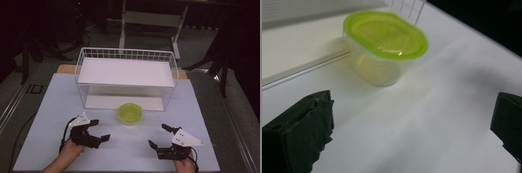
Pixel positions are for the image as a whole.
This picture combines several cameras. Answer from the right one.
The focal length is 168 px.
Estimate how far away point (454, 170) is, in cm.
17.9
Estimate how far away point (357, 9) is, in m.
0.328
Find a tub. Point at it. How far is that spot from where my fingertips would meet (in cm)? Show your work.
Where the fingertips would meet: pixel (410, 103), depth ≈ 11.4 cm
Tub: pixel (385, 41), depth ≈ 21.3 cm
Ahead = object depth − fingertip depth = 21.3 − 11.4 = 9.9 cm
Right of the fingertips ≈ -2.4 cm
Down from the fingertips ≈ -7.2 cm
Straight-line distance = √(ahead² + right² + down²) = √(9.9² + (-2.4)² + (-7.2)²) = 12.5 cm
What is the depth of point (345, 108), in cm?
19.0
